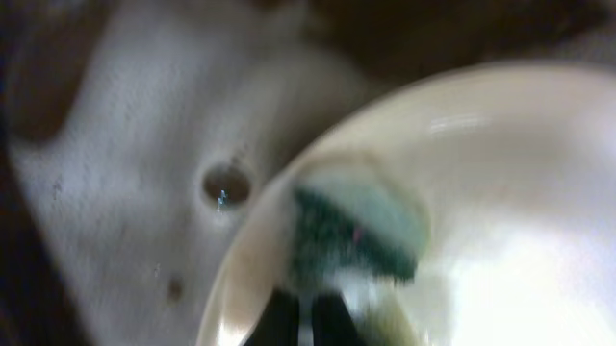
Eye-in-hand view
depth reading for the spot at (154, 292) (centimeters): 10.7
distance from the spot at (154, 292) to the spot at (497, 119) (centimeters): 12.2
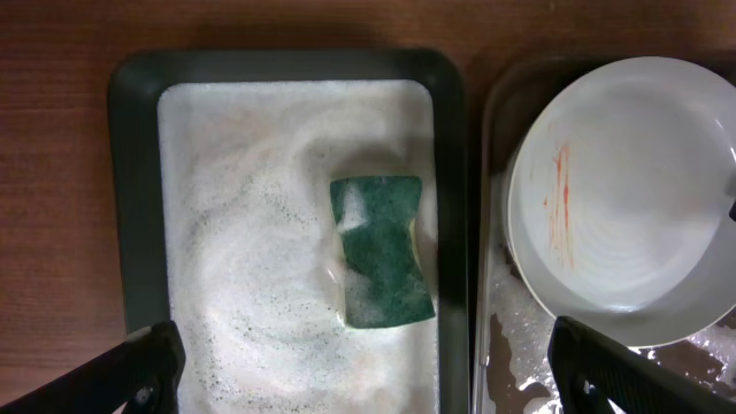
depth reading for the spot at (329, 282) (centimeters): 24.6
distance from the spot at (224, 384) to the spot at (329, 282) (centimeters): 9.6
